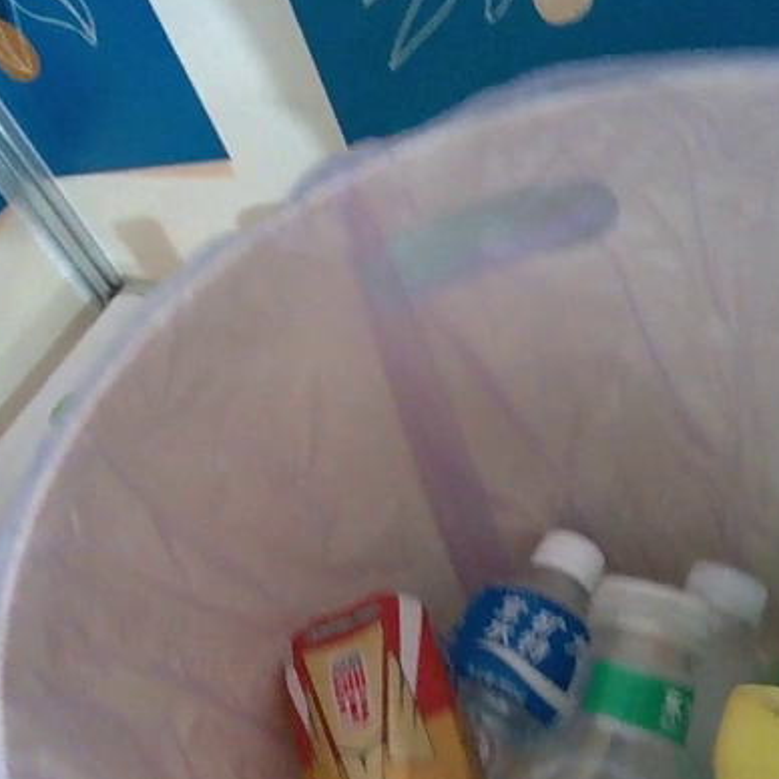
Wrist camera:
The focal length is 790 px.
- Would a rule saying the gripper must be to the left of the blue-labelled bottle at x=525, y=651, in the camera's view, be satisfied?
= yes
- From the camera's view, is it untrue that the red-and-gold can at x=382, y=761 is not to the right of the blue-labelled bottle at x=525, y=651?
= no
- If the wrist rolled 180 degrees so the camera is upside down, would the liner at x=282, y=460 show up to the left or right of the green-labelled bottle at x=619, y=761?
= right
- Moving your eyes upward from the bottom of the picture, which do you hit first: the red-and-gold can at x=382, y=761 or the liner at x=282, y=460?
= the red-and-gold can
